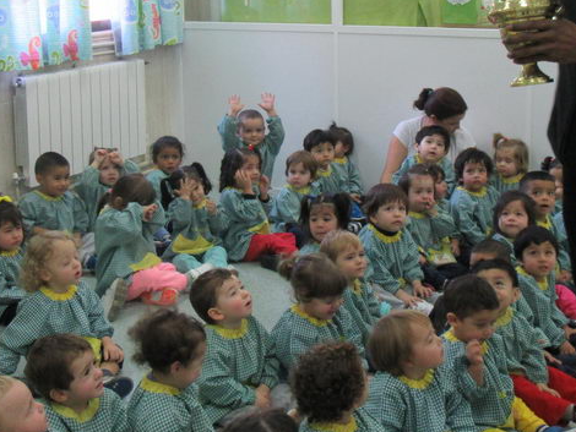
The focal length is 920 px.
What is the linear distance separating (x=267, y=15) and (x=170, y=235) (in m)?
1.65

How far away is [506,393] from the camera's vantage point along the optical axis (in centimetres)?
251

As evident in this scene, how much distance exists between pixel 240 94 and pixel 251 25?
42cm

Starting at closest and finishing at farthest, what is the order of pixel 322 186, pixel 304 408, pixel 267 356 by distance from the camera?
pixel 304 408, pixel 267 356, pixel 322 186

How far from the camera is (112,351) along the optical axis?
2721mm

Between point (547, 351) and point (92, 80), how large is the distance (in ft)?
9.44

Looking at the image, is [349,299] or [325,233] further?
[325,233]

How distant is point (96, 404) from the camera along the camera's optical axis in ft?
7.11

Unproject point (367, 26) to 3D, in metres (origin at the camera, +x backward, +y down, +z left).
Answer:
(-4.86, -1.02, -0.43)

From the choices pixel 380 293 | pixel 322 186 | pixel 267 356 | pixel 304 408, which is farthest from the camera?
pixel 322 186

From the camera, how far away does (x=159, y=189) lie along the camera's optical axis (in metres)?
4.32

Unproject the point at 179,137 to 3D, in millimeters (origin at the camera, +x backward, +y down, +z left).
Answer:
(-5643, -486, 668)

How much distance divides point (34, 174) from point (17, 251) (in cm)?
93

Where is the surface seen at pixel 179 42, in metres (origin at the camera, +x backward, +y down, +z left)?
(-5.40, -1.04, 0.65)

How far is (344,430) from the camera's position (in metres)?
2.03

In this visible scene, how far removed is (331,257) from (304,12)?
2.55 meters

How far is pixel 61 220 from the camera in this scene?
12.9 ft

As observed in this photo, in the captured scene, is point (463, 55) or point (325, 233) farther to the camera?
point (463, 55)

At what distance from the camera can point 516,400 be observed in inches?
102

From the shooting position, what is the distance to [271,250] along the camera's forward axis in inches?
159

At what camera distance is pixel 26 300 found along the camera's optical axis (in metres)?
2.78

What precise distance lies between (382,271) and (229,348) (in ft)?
3.20

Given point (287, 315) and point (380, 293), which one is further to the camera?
point (380, 293)
